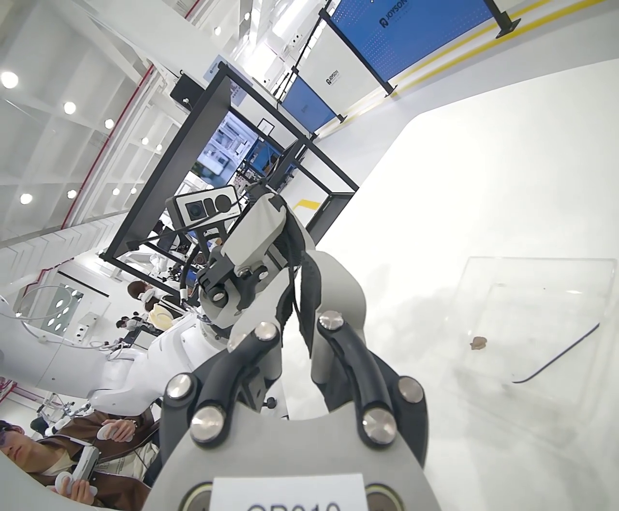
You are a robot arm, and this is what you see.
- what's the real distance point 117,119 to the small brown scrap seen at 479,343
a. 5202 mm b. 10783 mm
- a
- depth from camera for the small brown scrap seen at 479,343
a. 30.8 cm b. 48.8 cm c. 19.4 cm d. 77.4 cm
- c
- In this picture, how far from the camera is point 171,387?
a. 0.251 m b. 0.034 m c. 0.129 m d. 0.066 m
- d
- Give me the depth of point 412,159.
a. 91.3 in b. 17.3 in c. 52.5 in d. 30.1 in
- b
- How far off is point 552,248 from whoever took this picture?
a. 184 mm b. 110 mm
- a
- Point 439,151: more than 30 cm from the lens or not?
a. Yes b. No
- a
